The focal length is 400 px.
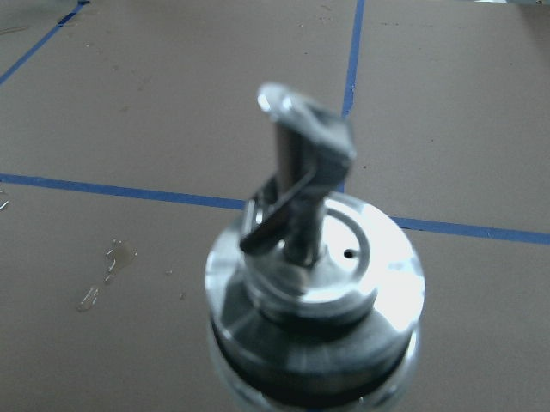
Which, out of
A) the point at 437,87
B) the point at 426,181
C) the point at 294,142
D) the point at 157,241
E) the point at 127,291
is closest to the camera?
the point at 294,142

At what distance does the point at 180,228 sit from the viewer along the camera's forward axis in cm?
30.8

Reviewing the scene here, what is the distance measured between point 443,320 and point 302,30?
0.395 m

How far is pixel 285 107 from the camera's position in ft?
0.278

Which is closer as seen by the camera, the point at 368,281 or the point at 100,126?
the point at 368,281

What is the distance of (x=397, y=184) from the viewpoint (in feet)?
1.082

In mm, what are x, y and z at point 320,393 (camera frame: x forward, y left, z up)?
(120, -13, -57)

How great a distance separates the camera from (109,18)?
54.7 cm

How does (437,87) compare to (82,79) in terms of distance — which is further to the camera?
(82,79)

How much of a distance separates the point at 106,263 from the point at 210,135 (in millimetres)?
154

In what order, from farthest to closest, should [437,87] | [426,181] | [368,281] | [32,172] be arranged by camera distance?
[437,87] > [32,172] > [426,181] > [368,281]

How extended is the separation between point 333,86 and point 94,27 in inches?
13.40

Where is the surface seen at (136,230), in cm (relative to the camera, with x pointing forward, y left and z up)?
(30.9, 10.9, -2.0)

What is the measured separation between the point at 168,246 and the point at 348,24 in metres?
0.381

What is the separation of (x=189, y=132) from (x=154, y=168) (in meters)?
0.055

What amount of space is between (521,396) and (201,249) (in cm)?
22.0

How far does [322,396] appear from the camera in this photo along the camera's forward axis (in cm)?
12.1

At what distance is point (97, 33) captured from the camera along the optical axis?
0.519m

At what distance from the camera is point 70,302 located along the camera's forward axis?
271mm

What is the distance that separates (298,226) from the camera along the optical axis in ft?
0.353

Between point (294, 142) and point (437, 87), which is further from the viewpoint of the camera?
point (437, 87)

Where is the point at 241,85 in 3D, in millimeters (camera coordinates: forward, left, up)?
(431, 38, 130)

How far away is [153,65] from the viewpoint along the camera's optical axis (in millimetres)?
465
